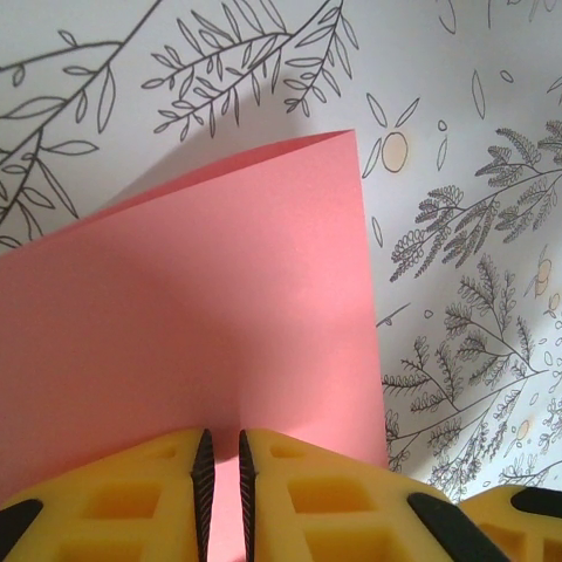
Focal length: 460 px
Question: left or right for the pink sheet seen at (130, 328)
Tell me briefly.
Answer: The lateral correction needed for the pink sheet seen at (130, 328) is to the left.

